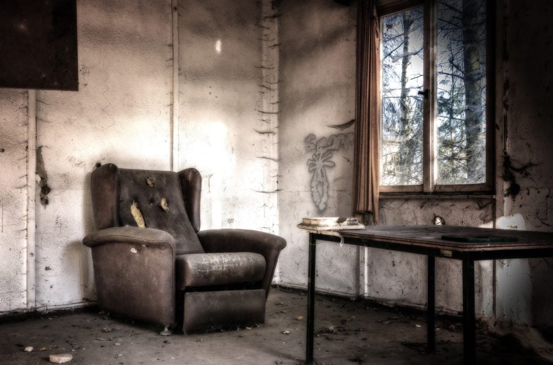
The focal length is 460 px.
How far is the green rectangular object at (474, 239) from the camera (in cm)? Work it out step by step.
Edges: (441, 238), (517, 239)
Real size: about 27.2 cm
Apparent size = sqrt((517 - 441)^2 + (239 - 238)^2) = 76 px
Distance = focal length * real size / apparent size = 460 * 27.2 / 76 = 164.6 cm
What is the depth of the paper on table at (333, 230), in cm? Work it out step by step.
Edges: (297, 226), (364, 228)
Real size: about 32.8 cm
Apparent size = sqrt((364 - 297)^2 + (228 - 226)^2) = 67 px
Distance = focal length * real size / apparent size = 460 * 32.8 / 67 = 225.2 cm
